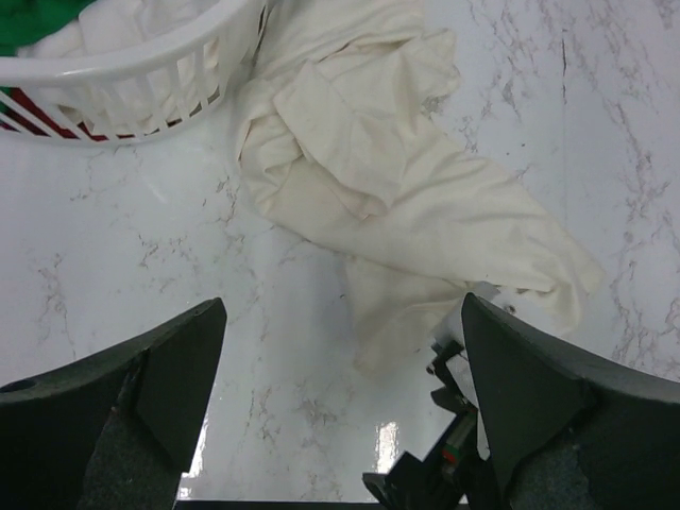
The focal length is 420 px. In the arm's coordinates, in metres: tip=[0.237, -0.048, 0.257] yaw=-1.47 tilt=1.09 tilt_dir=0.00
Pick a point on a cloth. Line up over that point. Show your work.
Cloth: at (347, 165)
Spot straight below the gripper: (295, 330)
Offset right in the image ≈ 0.044 m
Offset up in the image ≈ 0.153 m
Image right, in the arm's axes = (cos(yaw), sin(yaw)) = (cos(-1.47), sin(-1.47)) = (0.101, -0.995)
Image up, in the arm's axes = (-sin(yaw), cos(yaw)) = (0.995, 0.101)
Move = offset right * image right + offset up * image up = 0.044 * (0.101, -0.995) + 0.153 * (0.995, 0.101) = (0.157, -0.028) m
Target = tip + move = (0.237, -0.048) + (0.157, -0.028) = (0.394, -0.076) m
Length of the move = sqrt(0.157^2 + (-0.028)^2) = 0.159 m
Lined up already (within 0.02 m)? 0.159 >= 0.02, so no
